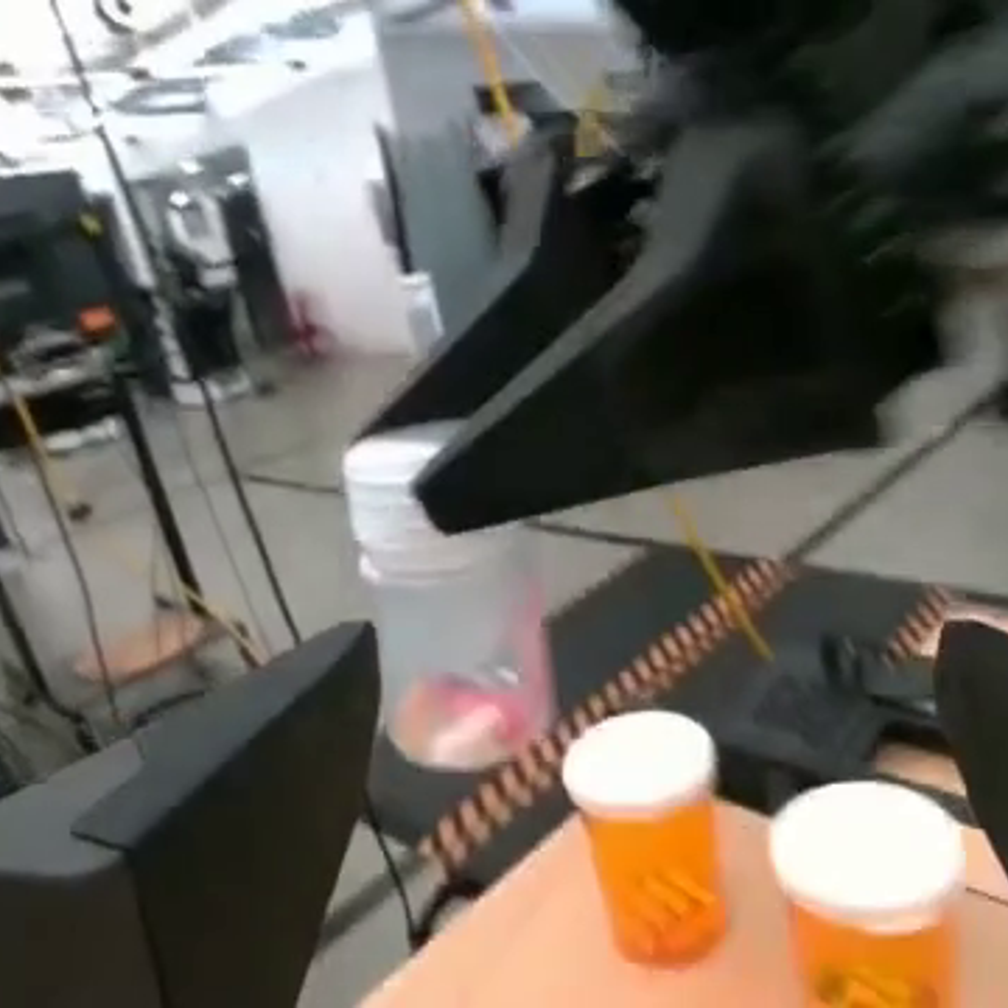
From the camera's point of view, which is nearer: the slim orange bottle seen at (x=639, y=765) or the white cap seen at (x=863, y=841)? Answer in a sentence.
Checking the slim orange bottle seen at (x=639, y=765) against the white cap seen at (x=863, y=841), the one with less depth is the white cap.
